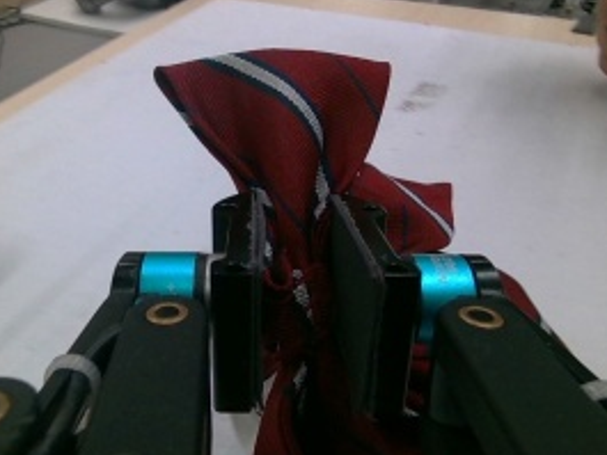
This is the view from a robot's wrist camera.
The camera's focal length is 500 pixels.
Which is at less depth: point column 580, row 126 or the fabric at column 289, row 120?
a: the fabric at column 289, row 120
b: point column 580, row 126
Answer: a: the fabric at column 289, row 120
Which is at less depth: point column 319, row 14 or point column 321, row 314?
a: point column 319, row 14
b: point column 321, row 314
Answer: b: point column 321, row 314
Which is at less depth: point column 592, row 334 or point column 424, row 69?
a: point column 592, row 334
b: point column 424, row 69
Answer: a: point column 592, row 334
